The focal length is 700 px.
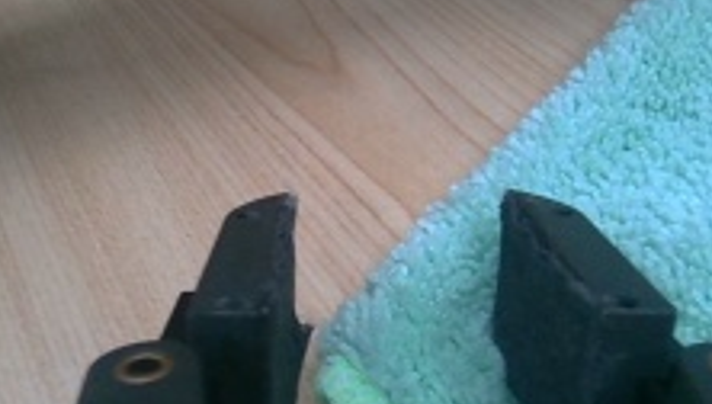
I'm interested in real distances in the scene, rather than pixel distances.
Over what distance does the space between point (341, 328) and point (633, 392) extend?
3.9 centimetres

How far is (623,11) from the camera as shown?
0.145 metres

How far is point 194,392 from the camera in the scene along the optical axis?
0.208 ft

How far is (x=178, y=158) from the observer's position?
0.149 metres

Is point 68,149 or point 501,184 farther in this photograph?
point 68,149

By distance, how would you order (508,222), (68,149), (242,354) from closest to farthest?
1. (242,354)
2. (508,222)
3. (68,149)

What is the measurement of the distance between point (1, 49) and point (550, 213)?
0.528 feet

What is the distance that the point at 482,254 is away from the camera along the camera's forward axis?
0.329ft

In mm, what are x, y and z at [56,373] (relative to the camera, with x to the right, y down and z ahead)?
(-55, 32, 126)

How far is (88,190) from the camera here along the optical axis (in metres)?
0.150

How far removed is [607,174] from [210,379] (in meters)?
0.068

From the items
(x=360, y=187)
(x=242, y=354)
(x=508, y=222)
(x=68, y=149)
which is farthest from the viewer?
(x=68, y=149)

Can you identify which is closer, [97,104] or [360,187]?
[360,187]

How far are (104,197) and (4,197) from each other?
26mm

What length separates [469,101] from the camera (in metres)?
0.141

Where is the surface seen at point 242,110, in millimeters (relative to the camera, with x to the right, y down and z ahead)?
(-25, -20, 153)

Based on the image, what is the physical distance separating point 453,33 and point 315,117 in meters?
0.035

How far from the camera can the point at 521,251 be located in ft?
0.288

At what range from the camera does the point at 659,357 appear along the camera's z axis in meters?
0.071

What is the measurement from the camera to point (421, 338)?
9.4 cm

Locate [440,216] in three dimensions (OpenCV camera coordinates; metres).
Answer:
(0.014, 0.002, 0.112)

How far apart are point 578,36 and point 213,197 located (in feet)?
0.267

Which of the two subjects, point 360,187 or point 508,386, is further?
point 360,187
